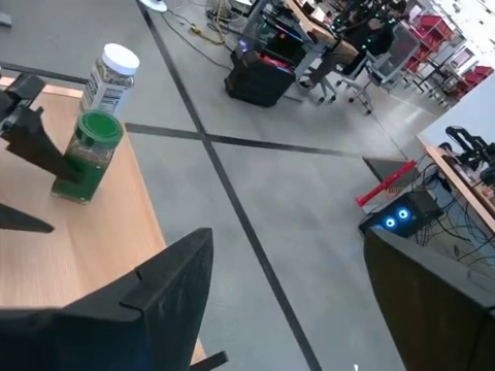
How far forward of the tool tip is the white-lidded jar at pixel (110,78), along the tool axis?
35.3 cm
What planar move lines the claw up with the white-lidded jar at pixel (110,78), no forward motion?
left by 20.0 cm and up by 3.2 cm
